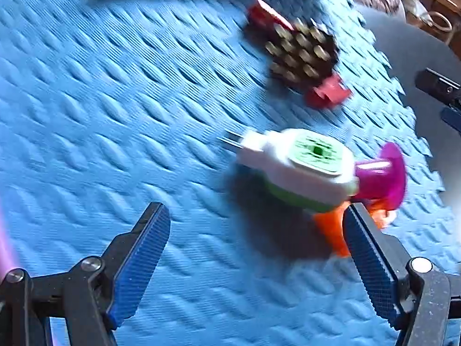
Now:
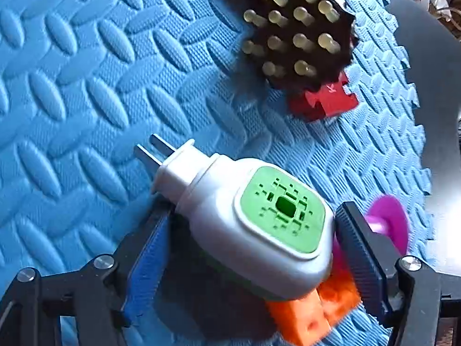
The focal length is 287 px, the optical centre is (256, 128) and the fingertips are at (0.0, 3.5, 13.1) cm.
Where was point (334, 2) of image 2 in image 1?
[320, 29]
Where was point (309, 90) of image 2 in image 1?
[316, 86]
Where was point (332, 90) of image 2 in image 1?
[332, 86]
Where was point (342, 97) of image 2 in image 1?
[340, 90]
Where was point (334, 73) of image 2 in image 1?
[330, 73]
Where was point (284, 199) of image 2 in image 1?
[315, 146]
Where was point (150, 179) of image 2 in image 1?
[233, 152]
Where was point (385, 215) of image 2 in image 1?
[389, 157]
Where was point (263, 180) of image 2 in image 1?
[300, 139]
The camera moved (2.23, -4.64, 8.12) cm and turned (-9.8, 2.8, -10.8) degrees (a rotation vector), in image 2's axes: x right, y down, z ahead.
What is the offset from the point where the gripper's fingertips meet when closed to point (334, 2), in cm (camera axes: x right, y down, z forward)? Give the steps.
In image 1: (320, 29)
Lens distortion: too large to triangulate
Depth by eye ≈ 14.0 cm
Right of the camera ≈ 4.2 cm
Down from the camera ≈ -6.8 cm
From the fingertips = (right, down, depth) - fingertips = (4.2, -6.8, 14.0) - (0.0, 3.5, 13.1) = (4.2, -10.3, 0.9) cm
If I closed now, would that point be between the fingertips? no
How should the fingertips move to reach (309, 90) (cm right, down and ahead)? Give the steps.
In image 1: (316, 86)
Lens distortion: small
Corrected for the turn = (316, 86) rotated by (9.8, -2.8, 10.8) degrees = (315, 46)
Disparity in y = 46 - 90 = -44 px
Pixels from centre = 46 - 128 = -82 px
Depth = (focal length × move down - pixels from centre × move ahead) / disparity = (287 × (-4.64) - (-82) × 8.12) / (-44) = (-1331.68 - (-665.84)) / (-44) = -665.84 / (-44) = 15.1 cm
Right of the camera ≈ 2.9 cm
Down from the camera ≈ -2.1 cm
From the fingertips = (right, down, depth) - fingertips = (2.9, -2.1, 15.1) - (0.0, 3.5, 13.1) = (2.9, -5.6, 2.0) cm
If I closed now, would that point be between the fingertips? no
